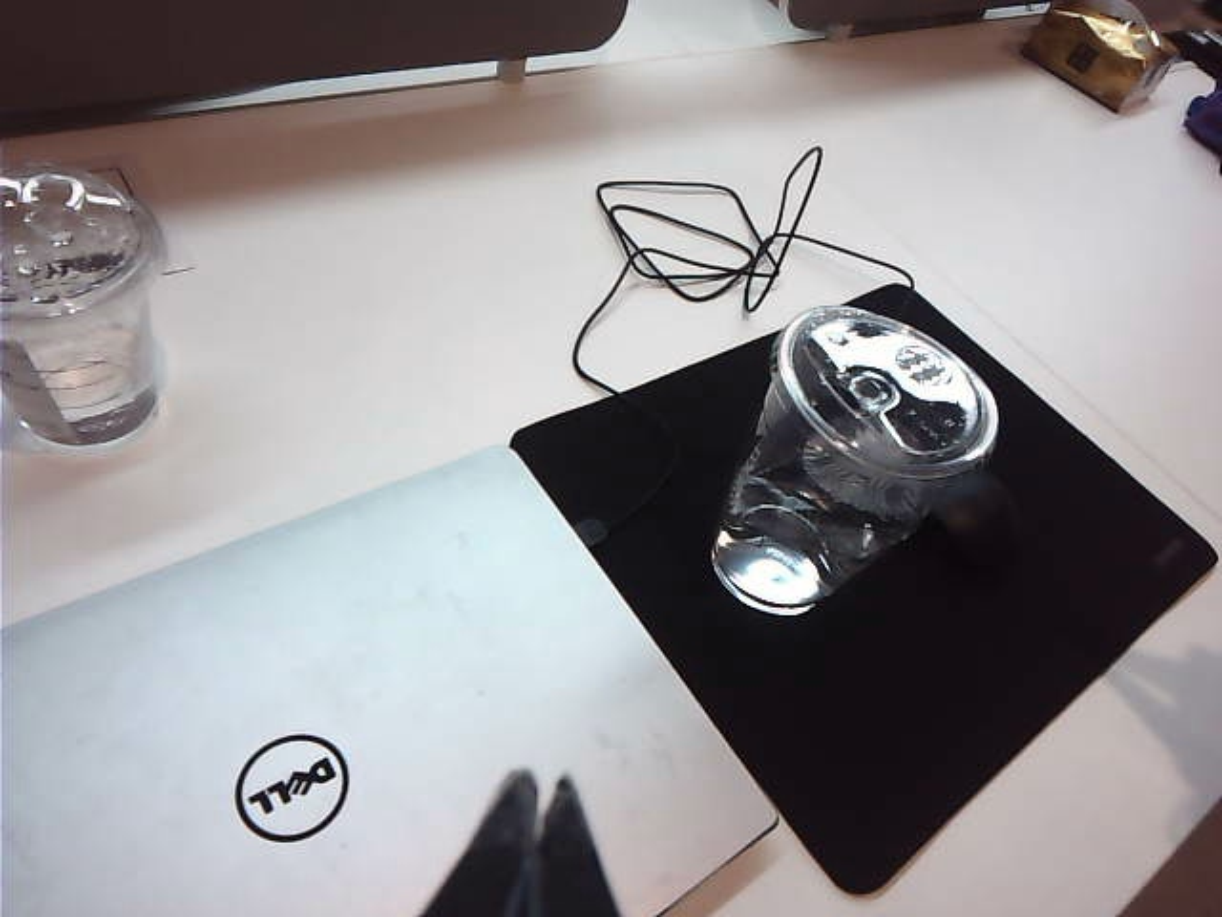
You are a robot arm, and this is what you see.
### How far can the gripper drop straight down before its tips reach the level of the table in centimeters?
approximately 27.9 cm

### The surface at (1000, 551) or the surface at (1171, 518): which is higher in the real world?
the surface at (1000, 551)

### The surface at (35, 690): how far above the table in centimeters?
approximately 1.9 cm

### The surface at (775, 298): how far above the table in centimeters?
approximately 0.0 cm

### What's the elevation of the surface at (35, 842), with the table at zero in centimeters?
approximately 1.9 cm

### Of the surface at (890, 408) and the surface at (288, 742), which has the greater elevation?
the surface at (890, 408)

